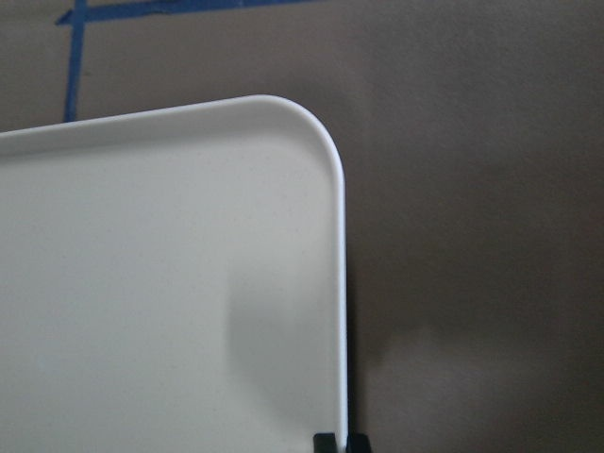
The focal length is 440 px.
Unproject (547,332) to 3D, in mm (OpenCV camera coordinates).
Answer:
(107, 47, 190)

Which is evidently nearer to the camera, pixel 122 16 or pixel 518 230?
pixel 518 230

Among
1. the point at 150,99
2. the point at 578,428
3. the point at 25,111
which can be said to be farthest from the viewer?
the point at 25,111

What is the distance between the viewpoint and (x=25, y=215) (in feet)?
0.78

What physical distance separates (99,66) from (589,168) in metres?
0.28

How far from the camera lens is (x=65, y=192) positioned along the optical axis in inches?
9.15

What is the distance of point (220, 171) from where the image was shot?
20.9 cm

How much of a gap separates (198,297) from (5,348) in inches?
4.74

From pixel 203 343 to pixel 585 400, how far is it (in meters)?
0.17

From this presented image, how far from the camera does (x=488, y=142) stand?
0.20m

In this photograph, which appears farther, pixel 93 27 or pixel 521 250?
pixel 93 27

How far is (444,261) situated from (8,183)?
24.0cm

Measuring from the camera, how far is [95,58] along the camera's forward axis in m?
0.27

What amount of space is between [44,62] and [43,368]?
19.4cm

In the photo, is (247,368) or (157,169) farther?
(157,169)

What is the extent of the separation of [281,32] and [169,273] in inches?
5.49

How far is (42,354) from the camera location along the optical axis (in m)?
0.23

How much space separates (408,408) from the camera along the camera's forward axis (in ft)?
0.67

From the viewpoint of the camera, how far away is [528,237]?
0.638 feet

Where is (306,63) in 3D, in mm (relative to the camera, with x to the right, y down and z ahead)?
(2, -85, 229)

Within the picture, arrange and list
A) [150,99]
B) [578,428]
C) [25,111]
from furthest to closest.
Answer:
1. [25,111]
2. [150,99]
3. [578,428]

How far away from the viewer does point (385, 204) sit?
0.21m

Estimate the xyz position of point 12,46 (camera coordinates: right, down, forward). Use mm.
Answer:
(-197, -121, 295)
